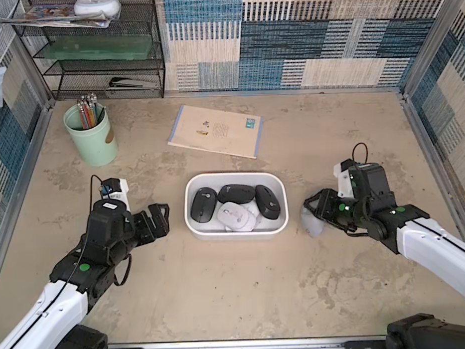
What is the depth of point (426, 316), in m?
0.669
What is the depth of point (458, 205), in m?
1.024
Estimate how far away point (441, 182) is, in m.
1.043
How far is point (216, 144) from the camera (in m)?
1.097
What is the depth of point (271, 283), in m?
0.854
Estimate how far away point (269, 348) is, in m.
0.789
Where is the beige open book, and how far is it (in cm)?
(196, 128), 112.9 cm
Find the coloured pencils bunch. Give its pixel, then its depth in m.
(90, 112), 0.975 m
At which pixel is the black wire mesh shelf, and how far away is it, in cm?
(123, 59), 94.9 cm
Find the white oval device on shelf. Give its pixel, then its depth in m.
(108, 5), 0.896 m
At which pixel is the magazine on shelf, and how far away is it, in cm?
(56, 15), 93.4 cm
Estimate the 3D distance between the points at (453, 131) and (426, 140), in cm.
11.3
